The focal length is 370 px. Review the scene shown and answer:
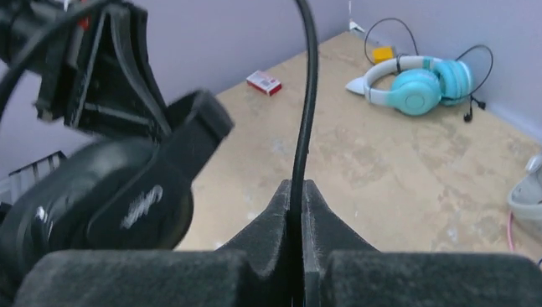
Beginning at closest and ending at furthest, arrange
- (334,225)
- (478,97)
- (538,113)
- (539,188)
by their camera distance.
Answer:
(334,225) < (539,188) < (538,113) < (478,97)

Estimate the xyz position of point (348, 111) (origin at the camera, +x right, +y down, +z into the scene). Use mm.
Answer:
(152, -81, 699)

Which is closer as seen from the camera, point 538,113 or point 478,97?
point 538,113

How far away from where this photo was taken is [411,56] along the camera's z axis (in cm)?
72.8

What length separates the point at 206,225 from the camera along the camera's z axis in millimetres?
590

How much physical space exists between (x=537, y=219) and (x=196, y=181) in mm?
512

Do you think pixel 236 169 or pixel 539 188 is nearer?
pixel 539 188

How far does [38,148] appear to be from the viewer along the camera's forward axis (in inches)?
29.45

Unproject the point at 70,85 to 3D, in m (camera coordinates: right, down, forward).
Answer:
(-0.146, -0.050, 0.277)

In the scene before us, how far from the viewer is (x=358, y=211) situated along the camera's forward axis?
550 millimetres

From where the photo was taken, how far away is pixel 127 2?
27.7 cm

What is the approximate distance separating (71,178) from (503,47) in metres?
0.65

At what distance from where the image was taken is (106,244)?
169 millimetres

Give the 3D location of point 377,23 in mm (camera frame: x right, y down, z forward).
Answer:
(252, -308, 836)

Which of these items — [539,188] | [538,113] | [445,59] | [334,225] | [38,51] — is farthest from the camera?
[445,59]

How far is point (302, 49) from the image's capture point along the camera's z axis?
3.001ft

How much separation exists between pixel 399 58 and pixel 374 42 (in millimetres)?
137

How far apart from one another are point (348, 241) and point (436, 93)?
0.61 meters

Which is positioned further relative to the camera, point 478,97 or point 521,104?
point 478,97

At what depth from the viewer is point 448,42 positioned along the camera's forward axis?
673mm

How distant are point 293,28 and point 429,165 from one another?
0.48 m

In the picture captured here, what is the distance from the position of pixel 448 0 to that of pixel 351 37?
27.2cm

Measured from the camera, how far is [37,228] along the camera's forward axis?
0.527ft
